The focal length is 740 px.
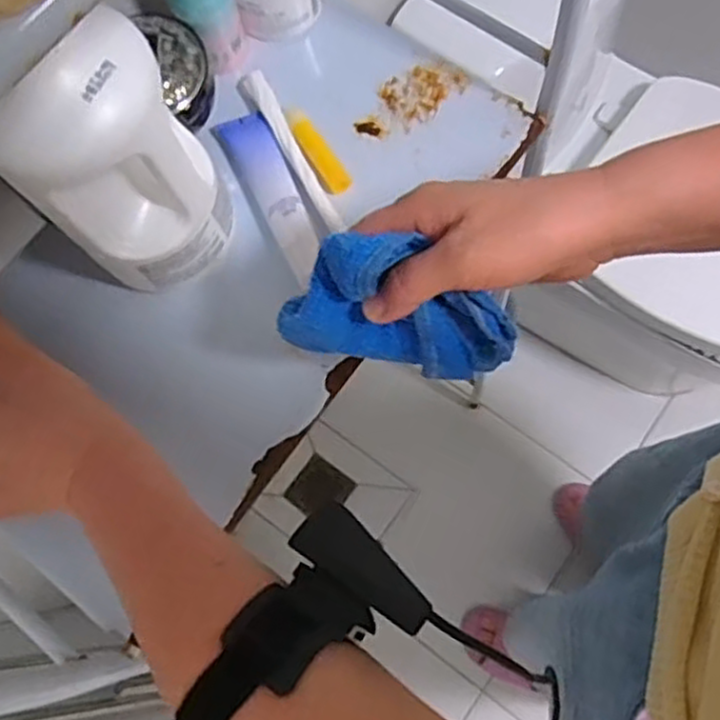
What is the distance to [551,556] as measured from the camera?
1270mm

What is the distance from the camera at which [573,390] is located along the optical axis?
1.359m

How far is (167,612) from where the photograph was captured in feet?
1.022

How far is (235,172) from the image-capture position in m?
0.517

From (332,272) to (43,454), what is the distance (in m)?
0.163

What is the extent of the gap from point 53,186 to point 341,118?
31.0cm

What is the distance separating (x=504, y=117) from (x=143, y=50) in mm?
256

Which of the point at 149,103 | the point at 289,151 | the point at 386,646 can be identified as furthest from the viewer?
the point at 386,646

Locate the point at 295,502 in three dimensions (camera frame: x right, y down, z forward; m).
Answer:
(-0.114, 0.255, 1.350)

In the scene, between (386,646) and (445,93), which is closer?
(445,93)

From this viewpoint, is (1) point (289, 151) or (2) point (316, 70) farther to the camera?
(2) point (316, 70)

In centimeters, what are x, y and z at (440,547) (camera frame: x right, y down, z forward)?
(14.3, 32.4, 129.4)

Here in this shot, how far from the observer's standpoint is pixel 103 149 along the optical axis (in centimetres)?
35.0

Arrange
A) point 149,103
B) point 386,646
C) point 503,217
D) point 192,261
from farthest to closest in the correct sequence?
1. point 386,646
2. point 192,261
3. point 149,103
4. point 503,217

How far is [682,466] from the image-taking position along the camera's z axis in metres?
0.616

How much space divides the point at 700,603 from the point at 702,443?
266 mm

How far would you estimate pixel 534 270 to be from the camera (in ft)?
1.062

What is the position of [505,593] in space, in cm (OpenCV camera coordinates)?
(24.9, 39.6, 126.0)

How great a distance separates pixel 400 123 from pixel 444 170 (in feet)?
0.172

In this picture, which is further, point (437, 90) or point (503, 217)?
point (437, 90)

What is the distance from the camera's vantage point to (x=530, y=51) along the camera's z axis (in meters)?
0.470

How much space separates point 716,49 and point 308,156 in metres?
1.218

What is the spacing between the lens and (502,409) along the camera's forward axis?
1.347 m
